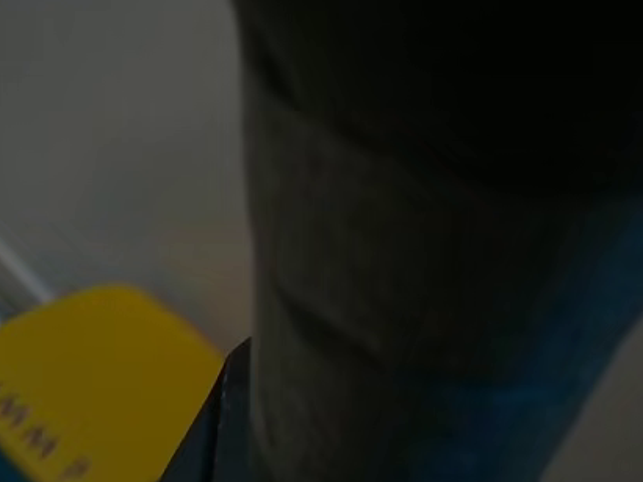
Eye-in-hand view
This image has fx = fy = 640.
- Depth comparison between the spot at pixel (104,417) and the spot at pixel (24,263): which is farther?
- The spot at pixel (24,263)
- Depth comparison between the spot at pixel (349,169) and the spot at pixel (19,387): which is farther?
- The spot at pixel (19,387)
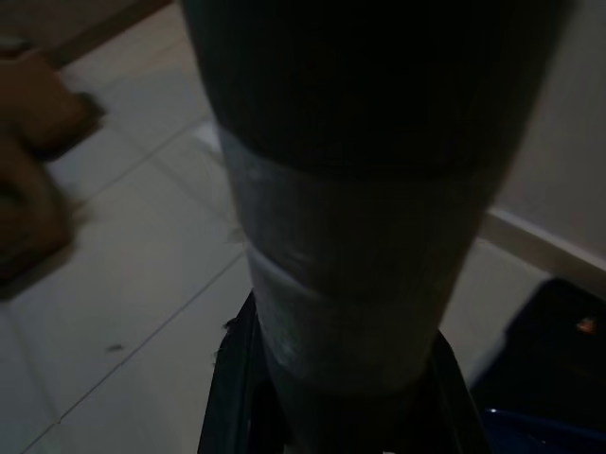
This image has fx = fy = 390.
- Depth comparison between the spot at pixel (543,242) and the spot at pixel (198,289): which is farther?
- The spot at pixel (198,289)
- Depth comparison between the spot at pixel (487,380) and the spot at pixel (259,349): which is farther?
- The spot at pixel (487,380)
